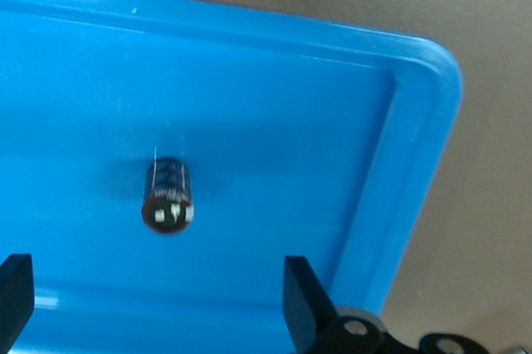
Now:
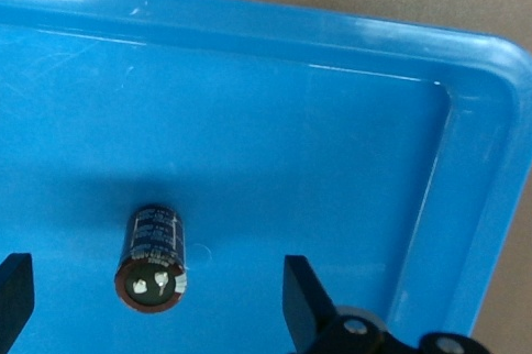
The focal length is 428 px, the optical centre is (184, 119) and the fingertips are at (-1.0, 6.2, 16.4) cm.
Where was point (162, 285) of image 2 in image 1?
[176, 214]
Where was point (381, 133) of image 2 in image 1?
[343, 107]
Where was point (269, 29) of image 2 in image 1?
[257, 29]
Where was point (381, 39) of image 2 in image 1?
[342, 38]
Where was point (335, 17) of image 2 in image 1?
[306, 21]
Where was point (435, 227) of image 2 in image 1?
[380, 180]
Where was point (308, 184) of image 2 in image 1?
[286, 144]
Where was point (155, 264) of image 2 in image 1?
[171, 200]
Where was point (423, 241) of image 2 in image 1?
[370, 196]
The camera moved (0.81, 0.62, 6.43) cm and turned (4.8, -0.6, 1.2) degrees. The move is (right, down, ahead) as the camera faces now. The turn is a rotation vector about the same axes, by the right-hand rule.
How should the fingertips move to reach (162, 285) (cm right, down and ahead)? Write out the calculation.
In image 1: (176, 214)
Lens distortion: small
With the camera's turn undone = (176, 214) rotated by (-4.8, 0.6, -1.2) degrees = (183, 253)
Parallax in y = 253 - 285 = -32 px
Pixels from centre = 253 - 119 = 134 px
Depth = (focal length * move down - pixels from centre * move ahead) / parallax = (428 * 0.62 - 134 * 6.43) / (-32) = (265.36 - 861.62) / (-32) = -596.26 / (-32) = 18.6 cm
Right of the camera = (x - centre x) * depth / focal length = (162 - 184) * 18.6 / 428 = -1.0 cm
Down from the camera = (y - centre y) * depth / focal length = (285 - 119) * 18.6 / 428 = 7.2 cm
Offset = (right, down, depth) - fingertips = (-1.0, 7.2, 18.6) - (-1.0, 6.2, 16.4) = (0.0, 1.0, 2.2) cm
Would the fingertips close on that exact spot? no
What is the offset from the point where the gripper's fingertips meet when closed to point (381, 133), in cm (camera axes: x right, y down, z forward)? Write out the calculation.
In image 1: (343, 107)
Lens distortion: small
With the camera's turn undone = (343, 107) rotated by (-4.8, 0.6, -1.2) degrees = (348, 140)
Parallax in x = 348 - 381 = -33 px
Pixels from centre = 348 - 184 = 164 px
Depth = (focal length * move right - pixels from centre * move ahead) / parallax = (428 * 0.81 - 164 * 6.43) / (-33) = (346.68 - 1054.52) / (-33) = -707.84 / (-33) = 21.4 cm
Right of the camera = (x - centre x) * depth / focal length = (381 - 184) * 21.4 / 428 = 9.8 cm
Down from the camera = (y - centre y) * depth / focal length = (133 - 119) * 21.4 / 428 = 0.7 cm
Offset = (right, down, depth) - fingertips = (9.8, 0.7, 21.4) - (-1.0, 6.2, 16.4) = (10.8, -5.5, 5.0) cm
Would the fingertips close on that exact spot? no
